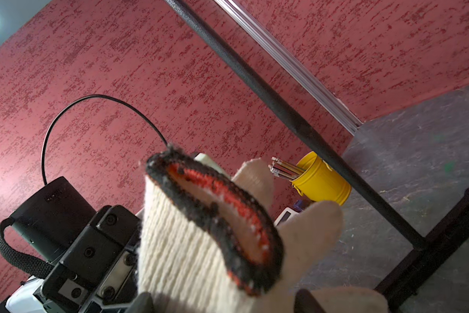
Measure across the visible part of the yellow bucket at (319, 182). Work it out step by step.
Real size ≈ 14.2 cm
Edge pixels: (297, 164), (341, 204)
Size in the image = √((341 - 297)² + (204 - 164)²) = 59 px
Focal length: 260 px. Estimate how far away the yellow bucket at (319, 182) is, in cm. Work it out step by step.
Distance = focal length × real size / size in the image = 260 × 14.2 / 59 = 62.6 cm
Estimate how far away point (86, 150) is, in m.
0.720
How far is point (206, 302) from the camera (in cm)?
8.4
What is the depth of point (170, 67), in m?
0.791
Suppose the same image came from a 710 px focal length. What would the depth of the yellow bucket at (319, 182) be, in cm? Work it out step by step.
Distance = focal length × real size / size in the image = 710 × 14.2 / 59 = 170.9 cm
